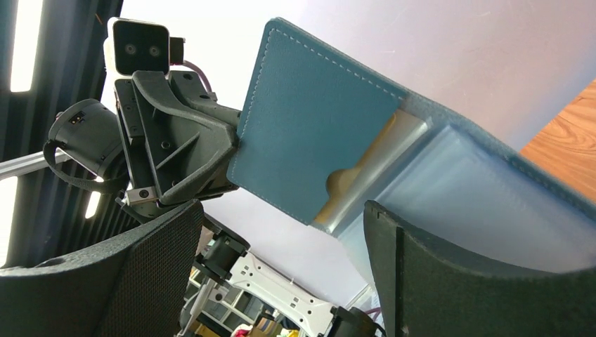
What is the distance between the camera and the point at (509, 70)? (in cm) 58.0 cm
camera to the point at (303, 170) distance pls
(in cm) 14.9 cm
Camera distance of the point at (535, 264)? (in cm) 11.1 cm
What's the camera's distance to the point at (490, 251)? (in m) 0.118 m
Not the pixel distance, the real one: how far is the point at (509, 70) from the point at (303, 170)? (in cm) 62.5 cm
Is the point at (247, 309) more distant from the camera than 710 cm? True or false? False
